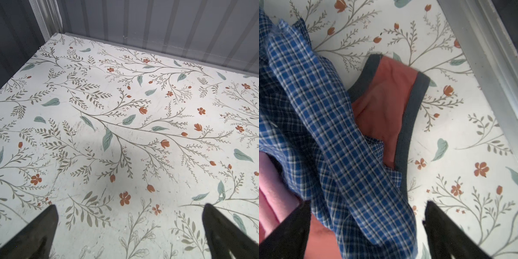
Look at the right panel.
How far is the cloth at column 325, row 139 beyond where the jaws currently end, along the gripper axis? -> 0.7 inches
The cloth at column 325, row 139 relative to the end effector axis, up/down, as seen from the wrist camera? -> 1.5 inches up
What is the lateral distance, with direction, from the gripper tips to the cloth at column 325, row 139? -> 1.0 inches left
